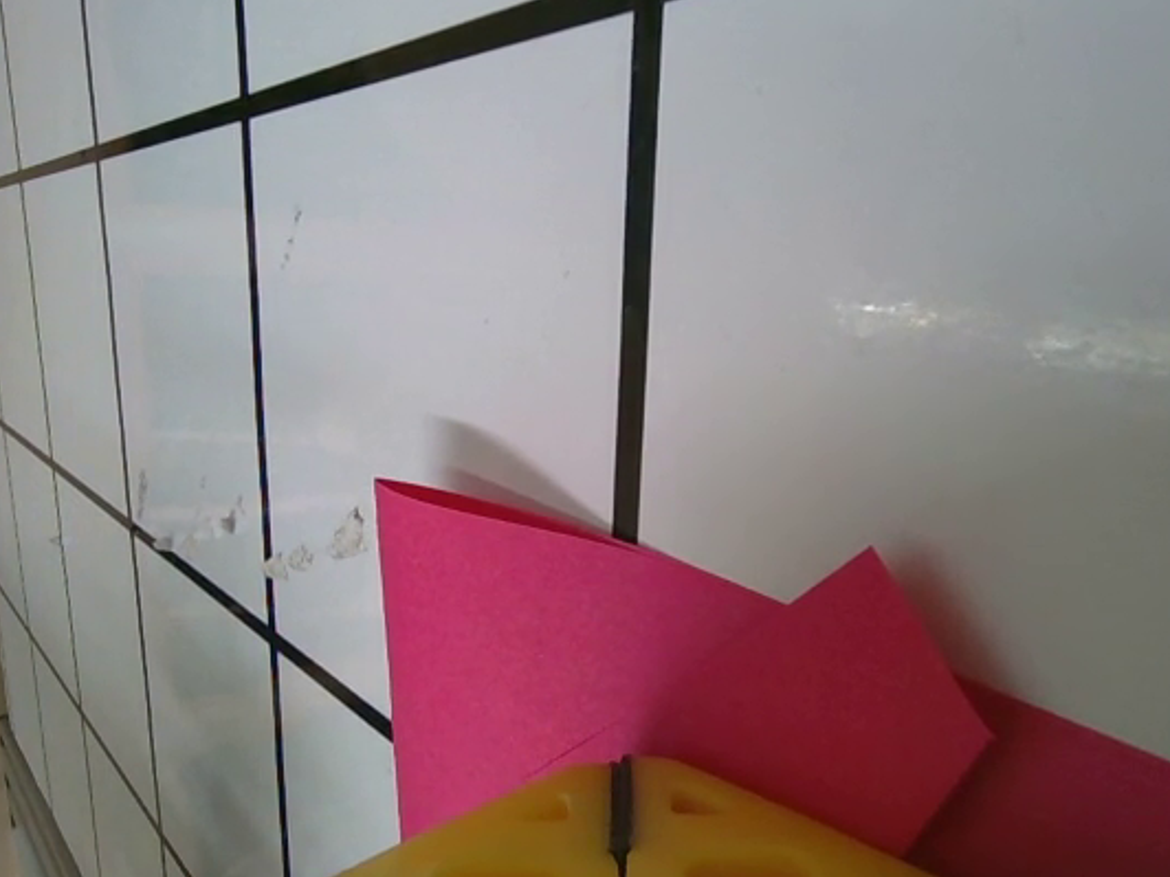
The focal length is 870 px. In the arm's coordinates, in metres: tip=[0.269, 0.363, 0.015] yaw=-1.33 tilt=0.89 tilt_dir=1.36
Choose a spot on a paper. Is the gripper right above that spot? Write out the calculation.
Paper: at (627, 658)
Spot straight below the gripper: (654, 797)
Error right in the picture ≈ -0.002 m
Error up in the picture ≈ 0.016 m
Picture right, in the arm's axes = (cos(yaw), sin(yaw)) = (cos(-1.33), sin(-1.33)) = (0.238, -0.971)
Picture up, in the arm's axes = (-sin(yaw), cos(yaw)) = (0.971, 0.238)
Move = error right · picture right + error up · picture up = -0.002 · (0.238, -0.971) + 0.016 · (0.971, 0.238) = (0.015, 0.006) m
Goal = tip + move = (0.269, 0.363) + (0.015, 0.006) = (0.284, 0.369) m
Length of the move = √(0.015² + 0.006²) = 0.016 m
Lined up (within 0.02 m)? 0.016 < 0.02, so yes
